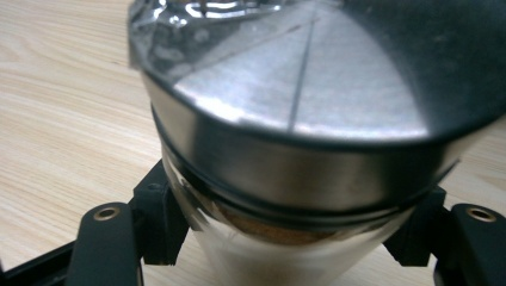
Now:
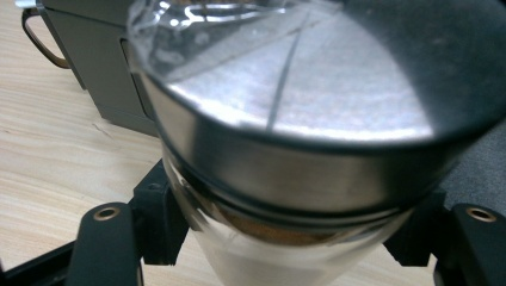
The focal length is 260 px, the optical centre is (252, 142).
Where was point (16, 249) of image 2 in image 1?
[128, 185]
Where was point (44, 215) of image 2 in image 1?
[155, 149]
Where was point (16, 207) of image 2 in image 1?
[122, 138]
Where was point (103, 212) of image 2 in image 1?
on the gripper
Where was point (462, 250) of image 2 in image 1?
on the gripper
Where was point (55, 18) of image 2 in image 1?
out of view
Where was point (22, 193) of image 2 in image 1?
[126, 124]
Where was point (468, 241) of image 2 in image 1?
on the gripper
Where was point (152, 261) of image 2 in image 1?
on the gripper
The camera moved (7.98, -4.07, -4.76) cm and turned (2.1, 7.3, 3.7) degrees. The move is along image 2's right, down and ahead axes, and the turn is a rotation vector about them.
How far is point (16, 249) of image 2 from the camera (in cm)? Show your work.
Match in image 1: (128, 185)
Lens distortion: small
Corrected for the turn = (128, 185) rotated by (-2.1, -7.3, -3.7) degrees = (87, 208)
Disparity in x = 87 - 16 = 71 px
Pixels from centre = 87 - 252 = -165 px
Depth = (focal length * move right - pixels from centre * move ahead) / disparity = (260 * 7.98 - (-165) * (-4.76)) / 71 = (2074.8 - 785.4) / 71 = 1289.4 / 71 = 18.2 cm
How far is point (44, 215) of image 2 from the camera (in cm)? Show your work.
Match in image 1: (155, 149)
Lens distortion: small
Corrected for the turn = (155, 149) rotated by (-2.1, -7.3, -3.7) degrees = (116, 167)
Disparity in x = 116 - 44 = 72 px
Pixels from centre = 116 - 252 = -136 px
Depth = (focal length * move right - pixels from centre * move ahead) / disparity = (260 * 7.98 - (-136) * (-4.76)) / 72 = (2074.8 - 647.36) / 72 = 1427.44 / 72 = 19.8 cm
